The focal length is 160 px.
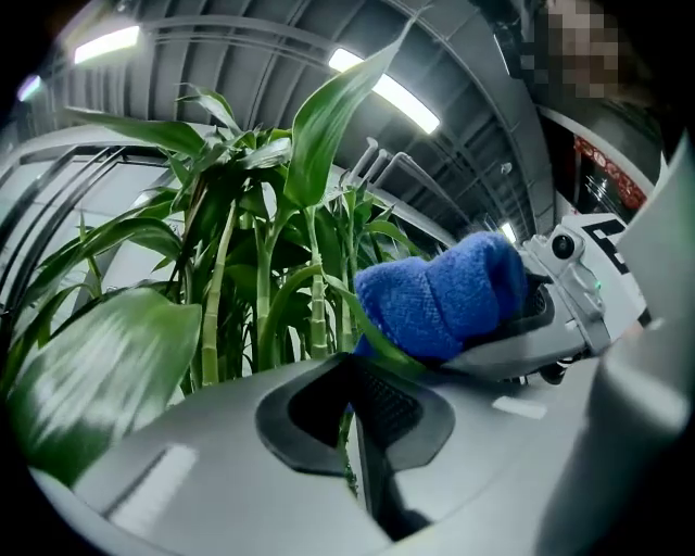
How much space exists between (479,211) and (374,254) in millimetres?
3225

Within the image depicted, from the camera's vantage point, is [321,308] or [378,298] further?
[321,308]

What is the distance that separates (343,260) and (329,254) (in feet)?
0.090

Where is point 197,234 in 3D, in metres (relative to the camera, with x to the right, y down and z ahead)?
(-0.128, -0.036, 0.110)

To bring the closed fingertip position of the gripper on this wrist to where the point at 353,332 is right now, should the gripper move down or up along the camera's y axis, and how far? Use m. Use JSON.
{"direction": "down", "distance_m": 0.032}

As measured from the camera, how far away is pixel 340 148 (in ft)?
5.352

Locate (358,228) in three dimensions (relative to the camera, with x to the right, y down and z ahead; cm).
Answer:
(2.6, -9.6, 32.7)

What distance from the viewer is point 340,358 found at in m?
0.095

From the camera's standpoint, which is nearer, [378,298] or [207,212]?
[378,298]

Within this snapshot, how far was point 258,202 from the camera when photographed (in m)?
0.210

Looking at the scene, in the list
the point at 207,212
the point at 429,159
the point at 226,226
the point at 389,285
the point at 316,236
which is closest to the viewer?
the point at 389,285

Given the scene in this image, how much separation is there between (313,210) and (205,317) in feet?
0.588

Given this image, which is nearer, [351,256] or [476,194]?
[351,256]

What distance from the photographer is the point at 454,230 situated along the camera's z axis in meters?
2.757

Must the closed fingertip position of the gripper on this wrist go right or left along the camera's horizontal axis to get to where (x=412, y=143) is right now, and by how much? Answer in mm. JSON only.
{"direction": "right", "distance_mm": 772}

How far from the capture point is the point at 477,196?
2068mm

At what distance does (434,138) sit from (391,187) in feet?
2.791

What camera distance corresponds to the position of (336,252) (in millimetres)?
265

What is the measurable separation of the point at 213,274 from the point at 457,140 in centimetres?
258.3

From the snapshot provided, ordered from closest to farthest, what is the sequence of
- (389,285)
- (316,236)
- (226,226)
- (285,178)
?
(389,285) → (226,226) → (285,178) → (316,236)

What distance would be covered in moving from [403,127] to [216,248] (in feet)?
7.252

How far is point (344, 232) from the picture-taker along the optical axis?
1.000 feet

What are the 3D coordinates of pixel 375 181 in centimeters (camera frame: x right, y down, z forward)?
(35.1, -112.8, 180.2)

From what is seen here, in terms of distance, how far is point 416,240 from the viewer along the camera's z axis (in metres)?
1.928

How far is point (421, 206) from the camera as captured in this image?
92.68 inches

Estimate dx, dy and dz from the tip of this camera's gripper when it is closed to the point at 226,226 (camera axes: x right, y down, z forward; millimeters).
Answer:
(-141, -108, 45)

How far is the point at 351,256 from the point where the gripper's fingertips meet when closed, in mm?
197
